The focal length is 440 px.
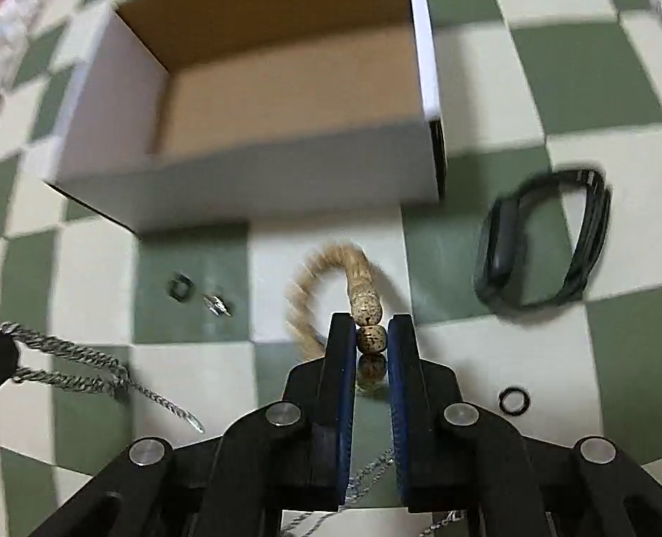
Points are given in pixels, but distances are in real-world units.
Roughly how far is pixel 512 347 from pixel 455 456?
0.116 meters

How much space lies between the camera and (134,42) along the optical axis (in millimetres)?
234

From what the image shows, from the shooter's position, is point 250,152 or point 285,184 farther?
point 285,184

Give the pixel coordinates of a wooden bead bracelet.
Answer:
(334,283)

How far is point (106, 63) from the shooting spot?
21.2 centimetres

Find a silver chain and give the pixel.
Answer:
(86, 369)

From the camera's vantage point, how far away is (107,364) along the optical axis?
217mm

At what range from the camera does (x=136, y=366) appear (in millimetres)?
225

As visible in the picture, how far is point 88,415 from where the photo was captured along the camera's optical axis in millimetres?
227

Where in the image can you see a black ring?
(514, 400)

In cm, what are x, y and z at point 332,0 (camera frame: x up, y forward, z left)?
(14.9, 21.5, 0.2)

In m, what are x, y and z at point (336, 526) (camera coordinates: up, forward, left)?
(-0.119, 0.179, 0.000)

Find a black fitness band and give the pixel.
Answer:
(547, 244)

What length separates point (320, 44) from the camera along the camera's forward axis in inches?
9.52

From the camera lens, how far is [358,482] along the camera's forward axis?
182mm

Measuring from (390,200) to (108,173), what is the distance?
5.06 inches

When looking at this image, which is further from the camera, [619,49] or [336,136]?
[619,49]

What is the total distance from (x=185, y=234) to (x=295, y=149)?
10.7cm

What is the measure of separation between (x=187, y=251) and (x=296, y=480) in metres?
0.180

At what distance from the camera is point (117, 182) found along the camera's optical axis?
181mm

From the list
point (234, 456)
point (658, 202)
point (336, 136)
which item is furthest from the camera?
point (658, 202)
